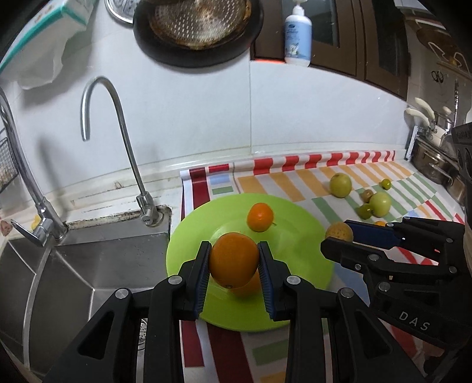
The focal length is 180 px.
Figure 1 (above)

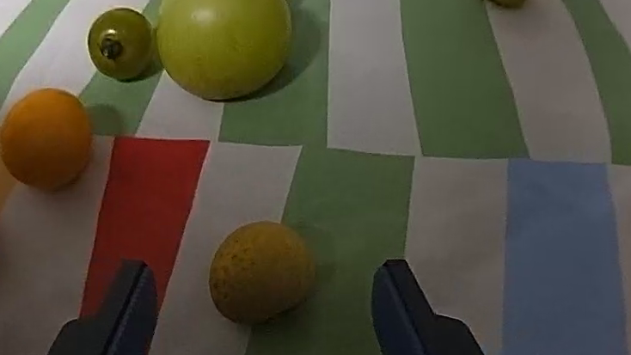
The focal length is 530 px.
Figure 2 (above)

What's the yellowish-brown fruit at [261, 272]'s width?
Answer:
0.028 m
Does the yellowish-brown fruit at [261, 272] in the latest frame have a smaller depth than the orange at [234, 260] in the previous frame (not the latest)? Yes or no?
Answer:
no
